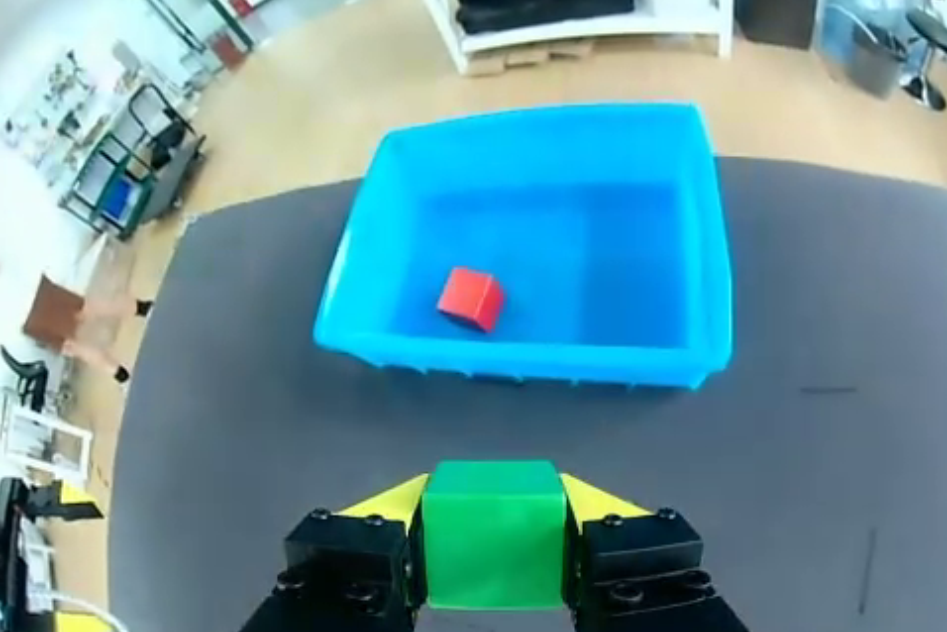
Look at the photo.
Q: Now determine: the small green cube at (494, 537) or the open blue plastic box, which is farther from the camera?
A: the open blue plastic box
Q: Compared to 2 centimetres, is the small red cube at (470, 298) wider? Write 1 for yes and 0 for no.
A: 1
